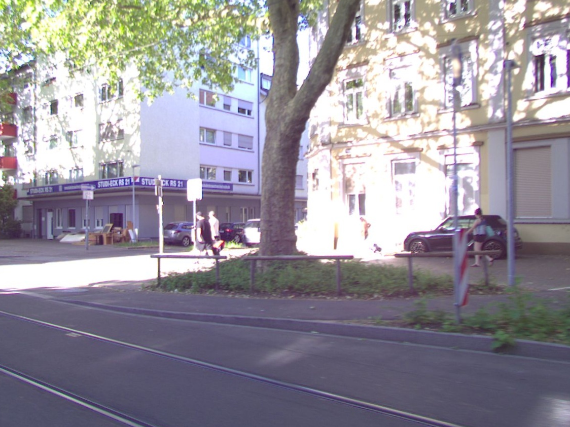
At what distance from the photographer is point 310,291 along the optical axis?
9872 mm

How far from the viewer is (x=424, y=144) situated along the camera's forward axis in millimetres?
21356

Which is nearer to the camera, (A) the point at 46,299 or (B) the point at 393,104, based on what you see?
(A) the point at 46,299

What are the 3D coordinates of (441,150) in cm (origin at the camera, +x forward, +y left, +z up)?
(2093, -618, 244)

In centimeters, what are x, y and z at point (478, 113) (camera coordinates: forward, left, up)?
(2014, -729, 371)

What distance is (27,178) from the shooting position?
41.9 metres

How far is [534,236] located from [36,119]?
124 ft

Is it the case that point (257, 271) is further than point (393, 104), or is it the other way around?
point (393, 104)

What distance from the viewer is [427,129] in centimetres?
2128

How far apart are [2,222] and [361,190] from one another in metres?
31.9

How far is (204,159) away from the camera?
123 ft

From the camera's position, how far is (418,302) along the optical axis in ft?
30.0

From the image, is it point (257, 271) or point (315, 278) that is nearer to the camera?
point (315, 278)

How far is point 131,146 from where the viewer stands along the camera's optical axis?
108 ft

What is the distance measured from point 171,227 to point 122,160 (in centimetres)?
641

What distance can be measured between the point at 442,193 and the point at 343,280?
11.7 metres

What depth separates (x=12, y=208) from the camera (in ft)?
131

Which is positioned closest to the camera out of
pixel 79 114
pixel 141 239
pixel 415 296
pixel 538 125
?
pixel 415 296

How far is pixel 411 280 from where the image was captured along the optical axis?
1064 cm

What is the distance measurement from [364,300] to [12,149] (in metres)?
43.1

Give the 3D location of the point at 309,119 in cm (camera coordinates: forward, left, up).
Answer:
(1212, -54, 217)

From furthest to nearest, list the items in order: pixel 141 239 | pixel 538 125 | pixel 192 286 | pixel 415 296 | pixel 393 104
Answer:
pixel 141 239
pixel 393 104
pixel 538 125
pixel 192 286
pixel 415 296

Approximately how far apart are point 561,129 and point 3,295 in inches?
714
